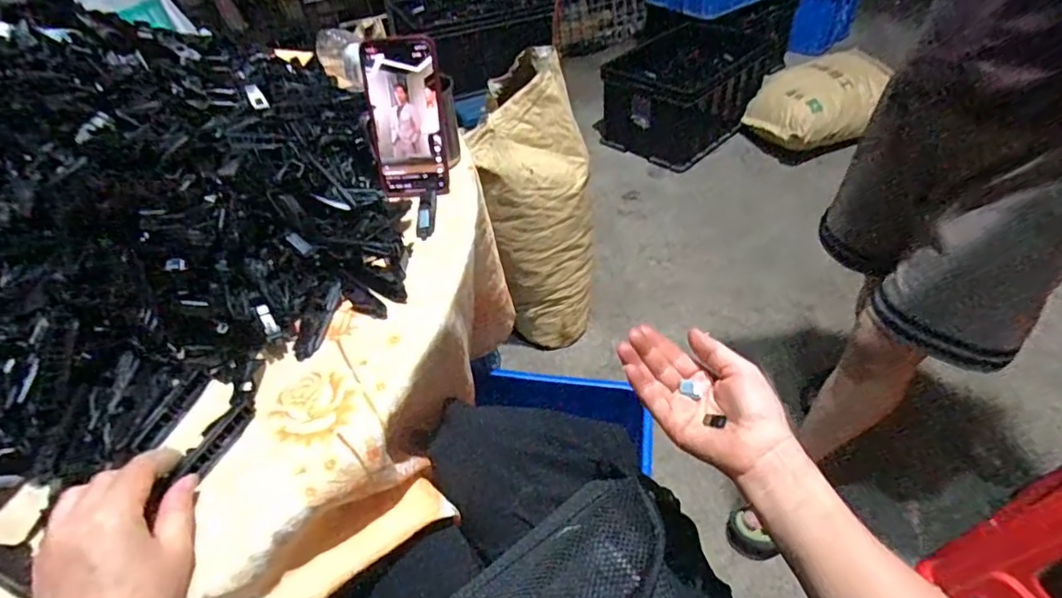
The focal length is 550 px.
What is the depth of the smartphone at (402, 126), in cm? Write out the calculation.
Edge pixels: (398, 36), (420, 196)
True size parallel to the image plane ≈ 17.4 cm
Size in pixels = sqrt((420 - 398)^2 + (196 - 36)^2) = 162 px
Distance from the camera = focal length * true size / size in pixels = 550 * 17.4 / 162 = 59.1 cm
